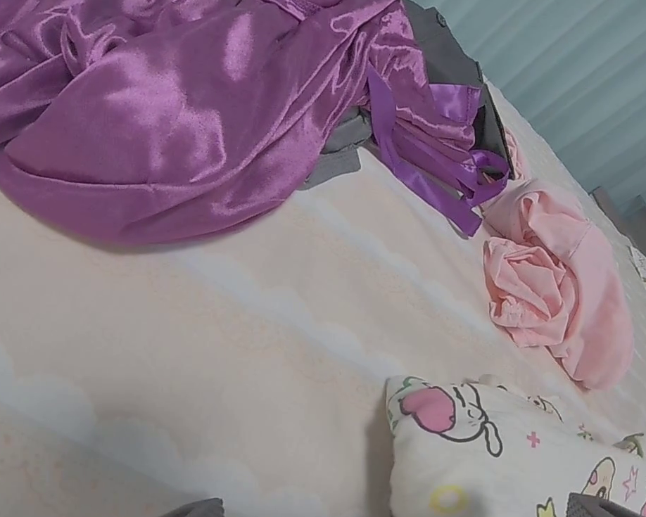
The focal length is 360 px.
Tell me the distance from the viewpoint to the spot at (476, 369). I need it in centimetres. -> 21.2
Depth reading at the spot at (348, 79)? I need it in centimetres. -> 21.9
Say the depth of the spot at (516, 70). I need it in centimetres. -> 121.5
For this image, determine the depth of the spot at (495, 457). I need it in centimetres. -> 12.0
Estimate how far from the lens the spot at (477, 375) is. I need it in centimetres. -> 20.8
